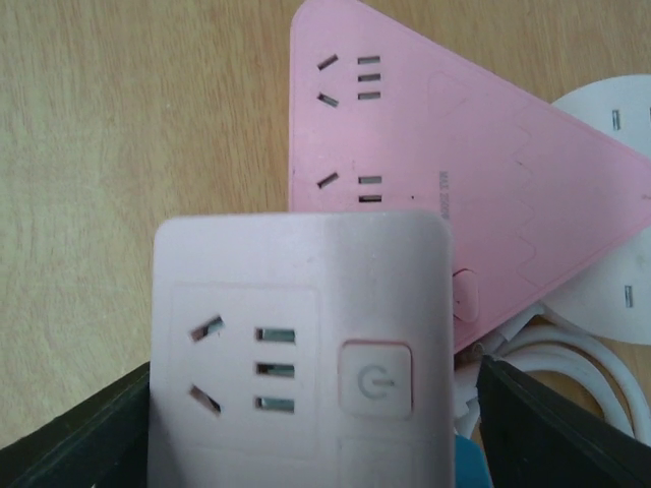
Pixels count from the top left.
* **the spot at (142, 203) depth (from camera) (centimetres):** 15.7
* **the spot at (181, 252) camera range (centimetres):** 7.7
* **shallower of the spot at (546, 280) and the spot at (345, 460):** spot at (345, 460)
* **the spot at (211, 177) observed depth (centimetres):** 16.2
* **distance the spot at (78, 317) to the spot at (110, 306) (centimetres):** 1.2
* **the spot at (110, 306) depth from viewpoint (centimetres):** 15.2
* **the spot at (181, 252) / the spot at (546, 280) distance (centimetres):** 10.3
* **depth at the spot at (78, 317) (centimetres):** 15.0
